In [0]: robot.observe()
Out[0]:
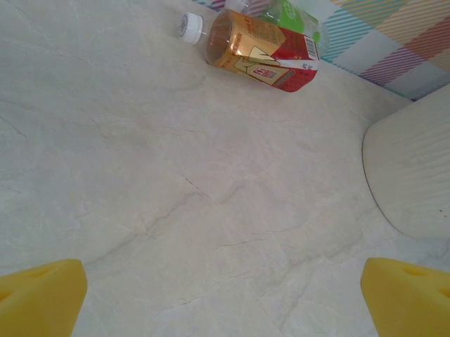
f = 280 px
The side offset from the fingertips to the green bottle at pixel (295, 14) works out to 0.104 m right.
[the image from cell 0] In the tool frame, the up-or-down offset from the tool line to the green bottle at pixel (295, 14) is 0.099 m up.
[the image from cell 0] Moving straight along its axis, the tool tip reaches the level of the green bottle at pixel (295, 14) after 0.367 m.
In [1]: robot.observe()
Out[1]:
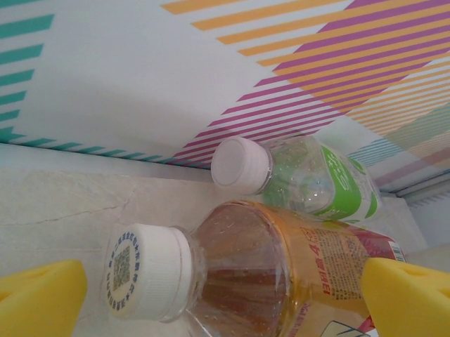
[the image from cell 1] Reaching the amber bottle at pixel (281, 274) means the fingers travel 0.021 m right, 0.004 m down and 0.003 m forward.
